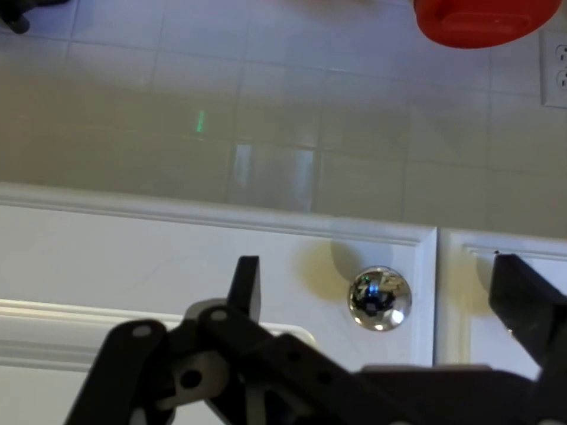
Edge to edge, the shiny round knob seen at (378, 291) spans 0.031 metres.
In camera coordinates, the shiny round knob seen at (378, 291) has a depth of 0.221 metres.
